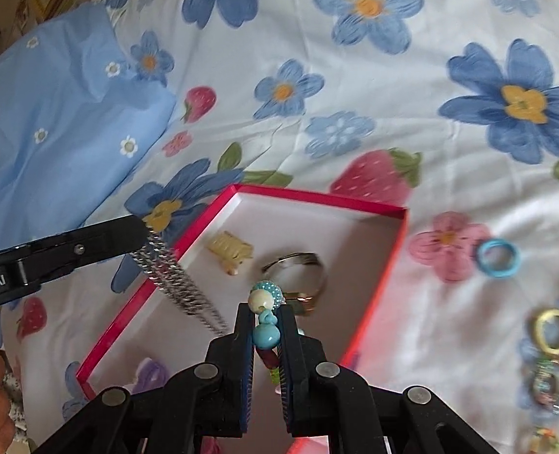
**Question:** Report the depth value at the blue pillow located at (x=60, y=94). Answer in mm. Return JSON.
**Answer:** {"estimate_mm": 600}

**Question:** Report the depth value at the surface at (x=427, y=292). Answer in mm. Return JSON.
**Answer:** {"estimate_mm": 218}

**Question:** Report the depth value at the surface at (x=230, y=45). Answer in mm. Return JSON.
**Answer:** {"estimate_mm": 516}

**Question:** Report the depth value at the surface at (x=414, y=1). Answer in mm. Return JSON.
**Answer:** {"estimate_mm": 339}

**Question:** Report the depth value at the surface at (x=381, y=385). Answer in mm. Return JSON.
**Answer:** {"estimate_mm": 171}

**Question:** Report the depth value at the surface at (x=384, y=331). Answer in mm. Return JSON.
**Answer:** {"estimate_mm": 201}

